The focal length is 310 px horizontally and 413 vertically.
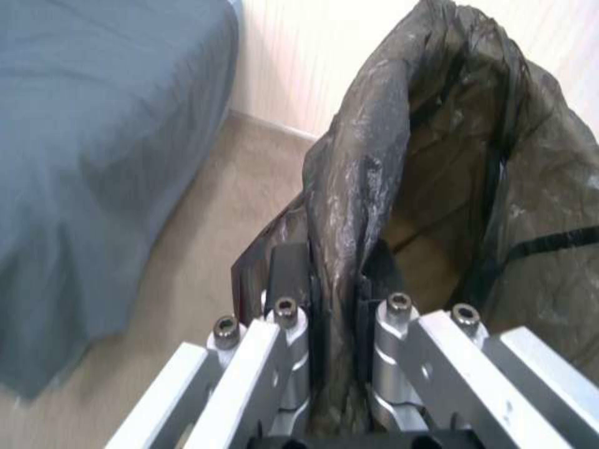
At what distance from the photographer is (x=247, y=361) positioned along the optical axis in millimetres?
79

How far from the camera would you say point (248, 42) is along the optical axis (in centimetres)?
94.7

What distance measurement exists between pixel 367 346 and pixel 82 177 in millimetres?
360

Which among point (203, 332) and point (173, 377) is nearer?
point (173, 377)

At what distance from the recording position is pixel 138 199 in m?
0.437

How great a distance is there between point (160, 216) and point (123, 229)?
0.333 feet

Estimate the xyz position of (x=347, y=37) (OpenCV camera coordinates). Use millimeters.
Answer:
(145, -415, 877)

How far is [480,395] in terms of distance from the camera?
6.4 cm

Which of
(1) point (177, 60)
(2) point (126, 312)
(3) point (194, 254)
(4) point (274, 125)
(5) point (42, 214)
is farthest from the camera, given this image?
(4) point (274, 125)

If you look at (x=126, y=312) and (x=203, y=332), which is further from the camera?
(x=203, y=332)

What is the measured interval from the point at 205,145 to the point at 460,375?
682 millimetres

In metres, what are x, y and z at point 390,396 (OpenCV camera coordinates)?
(0.030, 0.041, 0.100)

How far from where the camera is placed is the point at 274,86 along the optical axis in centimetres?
100.5

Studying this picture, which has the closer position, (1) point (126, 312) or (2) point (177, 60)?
(1) point (126, 312)

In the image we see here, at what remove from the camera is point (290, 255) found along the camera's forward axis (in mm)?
123

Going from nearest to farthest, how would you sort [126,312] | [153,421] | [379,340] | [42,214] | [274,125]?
[153,421] < [379,340] < [42,214] < [126,312] < [274,125]

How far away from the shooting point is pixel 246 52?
3.167ft

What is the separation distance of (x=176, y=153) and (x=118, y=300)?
8.44 inches

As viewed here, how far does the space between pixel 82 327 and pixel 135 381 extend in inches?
6.89

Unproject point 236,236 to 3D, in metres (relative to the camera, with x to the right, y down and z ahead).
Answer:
(-0.147, 0.012, 0.743)

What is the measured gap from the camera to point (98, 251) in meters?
0.366

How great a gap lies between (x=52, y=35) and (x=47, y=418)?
436 mm

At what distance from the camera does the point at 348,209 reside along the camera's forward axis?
0.110 m
